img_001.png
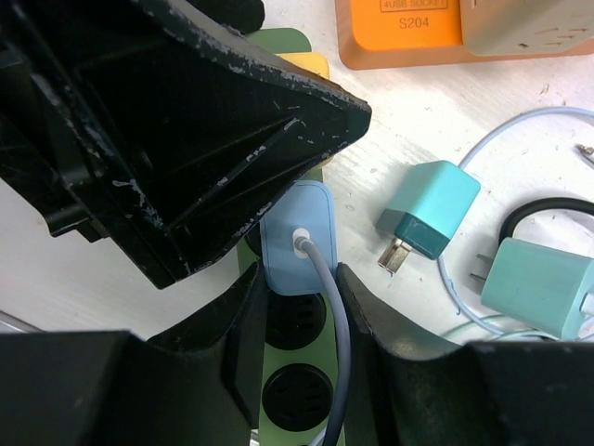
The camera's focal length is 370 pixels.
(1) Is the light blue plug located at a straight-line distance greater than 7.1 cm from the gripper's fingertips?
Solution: Yes.
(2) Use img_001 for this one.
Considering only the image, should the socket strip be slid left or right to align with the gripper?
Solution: Left.
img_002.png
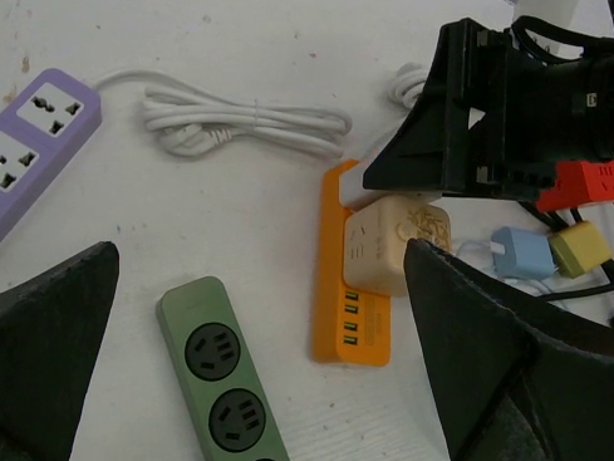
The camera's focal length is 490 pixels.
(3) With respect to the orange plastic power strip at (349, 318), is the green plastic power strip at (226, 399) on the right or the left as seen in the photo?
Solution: Left.
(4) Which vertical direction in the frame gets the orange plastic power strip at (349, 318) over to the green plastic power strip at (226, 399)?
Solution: Down.
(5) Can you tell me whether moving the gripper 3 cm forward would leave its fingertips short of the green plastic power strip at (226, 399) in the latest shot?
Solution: No.
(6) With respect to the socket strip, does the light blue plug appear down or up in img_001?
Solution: Down.
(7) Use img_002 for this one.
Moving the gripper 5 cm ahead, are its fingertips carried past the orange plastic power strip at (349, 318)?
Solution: No.
